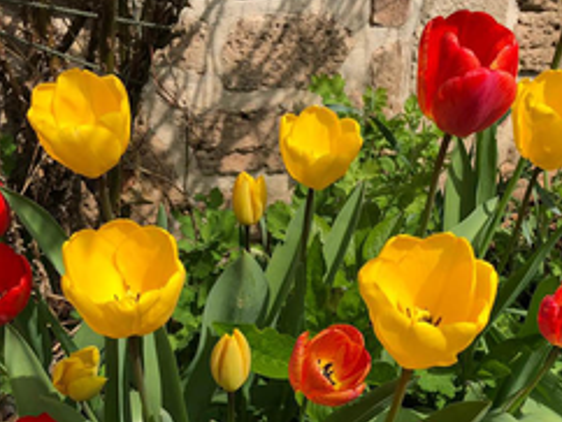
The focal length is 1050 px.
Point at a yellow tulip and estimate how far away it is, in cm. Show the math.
Pixel: (428, 297)
Opposite edges: (412, 367), (442, 233)
Span in pixels = sqrt((442 - 412)^2 + (367 - 233)^2) = 137 px
True span: about 7.3 cm
Distance = focal length * true span / span in pixels = 1050 * 7.3 / 137 = 55.9 cm
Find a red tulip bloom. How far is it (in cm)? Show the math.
Pixel: (465, 73)
Opposite edges: (460, 137), (472, 12)
Span in pixels = sqrt((472 - 460)^2 + (137 - 12)^2) = 126 px
True span: about 7.6 cm
Distance = focal length * true span / span in pixels = 1050 * 7.6 / 126 = 63.3 cm
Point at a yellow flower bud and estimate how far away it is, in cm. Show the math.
Pixel: (82, 121)
Opposite edges: (56, 82), (112, 165)
Span in pixels = sqrt((112 - 56)^2 + (165 - 82)^2) = 100 px
True span: about 5.8 cm
Distance = focal length * true span / span in pixels = 1050 * 5.8 / 100 = 60.9 cm
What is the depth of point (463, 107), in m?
0.624
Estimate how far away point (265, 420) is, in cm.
78.9
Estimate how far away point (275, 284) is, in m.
0.775
